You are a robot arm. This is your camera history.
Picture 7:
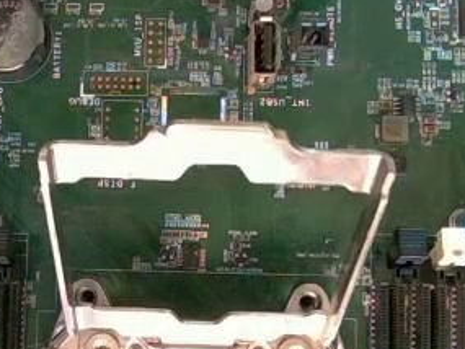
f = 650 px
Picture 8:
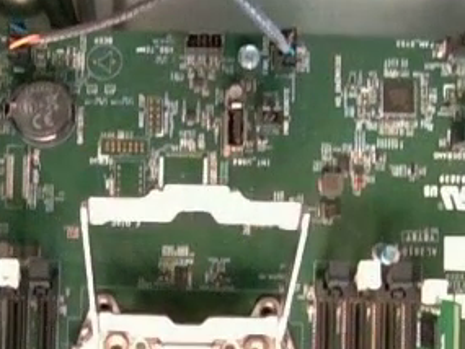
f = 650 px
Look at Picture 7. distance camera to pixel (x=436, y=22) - 0.177 m.
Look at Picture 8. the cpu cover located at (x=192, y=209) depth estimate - 0.220 m.
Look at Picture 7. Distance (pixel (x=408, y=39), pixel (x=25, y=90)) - 0.101 m.
